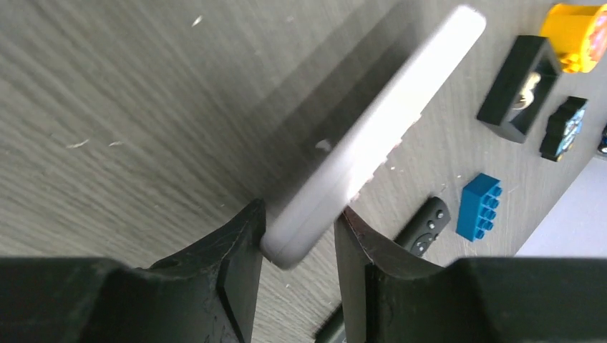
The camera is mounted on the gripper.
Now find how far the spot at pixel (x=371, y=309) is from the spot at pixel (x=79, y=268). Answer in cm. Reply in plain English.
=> The spot at pixel (x=79, y=268) and the spot at pixel (x=371, y=309) sit about 5.3 centimeters from each other.
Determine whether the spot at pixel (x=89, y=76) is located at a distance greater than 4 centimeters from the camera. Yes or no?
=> yes
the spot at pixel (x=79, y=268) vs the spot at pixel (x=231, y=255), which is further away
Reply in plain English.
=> Of the pair the spot at pixel (x=79, y=268) and the spot at pixel (x=231, y=255), the one farther out is the spot at pixel (x=231, y=255).
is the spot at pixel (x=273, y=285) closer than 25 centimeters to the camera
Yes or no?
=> yes
